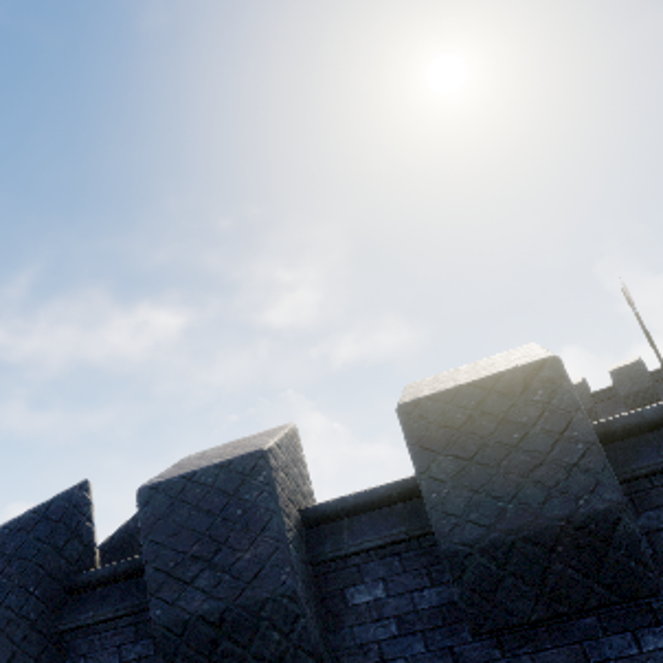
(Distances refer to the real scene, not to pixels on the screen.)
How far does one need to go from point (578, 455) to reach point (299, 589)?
2.42 meters

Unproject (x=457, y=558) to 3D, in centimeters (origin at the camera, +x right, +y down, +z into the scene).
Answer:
(91, 173, 564)

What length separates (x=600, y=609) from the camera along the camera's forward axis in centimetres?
553

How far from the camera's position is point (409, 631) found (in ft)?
19.7

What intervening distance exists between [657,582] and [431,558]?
1633mm

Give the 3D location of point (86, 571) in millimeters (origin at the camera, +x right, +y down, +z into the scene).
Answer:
(-2508, 2436, 6980)

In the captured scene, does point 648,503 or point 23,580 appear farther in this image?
point 23,580

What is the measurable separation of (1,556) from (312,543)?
10.4ft

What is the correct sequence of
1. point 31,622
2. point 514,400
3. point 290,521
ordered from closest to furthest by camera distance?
point 514,400 → point 290,521 → point 31,622

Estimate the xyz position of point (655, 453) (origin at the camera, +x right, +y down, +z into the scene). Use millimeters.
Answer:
(2459, 941, 5928)

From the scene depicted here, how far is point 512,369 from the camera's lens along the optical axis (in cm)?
595

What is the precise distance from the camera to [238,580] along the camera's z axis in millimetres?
5973

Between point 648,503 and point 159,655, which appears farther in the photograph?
point 159,655

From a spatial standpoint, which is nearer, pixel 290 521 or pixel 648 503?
pixel 648 503

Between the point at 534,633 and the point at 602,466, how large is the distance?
1.41 meters

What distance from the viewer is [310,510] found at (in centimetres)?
656

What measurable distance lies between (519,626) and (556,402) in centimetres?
169

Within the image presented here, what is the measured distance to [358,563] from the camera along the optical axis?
628 centimetres

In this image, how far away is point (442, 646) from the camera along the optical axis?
5918mm

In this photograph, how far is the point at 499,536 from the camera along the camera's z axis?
559cm

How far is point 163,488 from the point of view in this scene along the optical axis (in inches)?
253

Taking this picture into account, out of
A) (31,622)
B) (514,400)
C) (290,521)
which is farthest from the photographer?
(31,622)

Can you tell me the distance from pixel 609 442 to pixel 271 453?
281 cm
